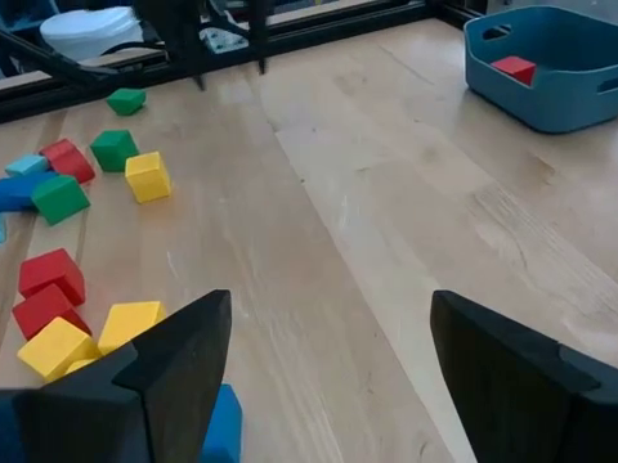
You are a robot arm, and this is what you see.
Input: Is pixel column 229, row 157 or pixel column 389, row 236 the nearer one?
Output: pixel column 389, row 236
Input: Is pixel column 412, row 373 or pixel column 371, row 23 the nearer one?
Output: pixel column 412, row 373
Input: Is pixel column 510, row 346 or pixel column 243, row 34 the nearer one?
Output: pixel column 510, row 346
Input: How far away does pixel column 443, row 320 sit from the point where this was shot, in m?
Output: 0.100
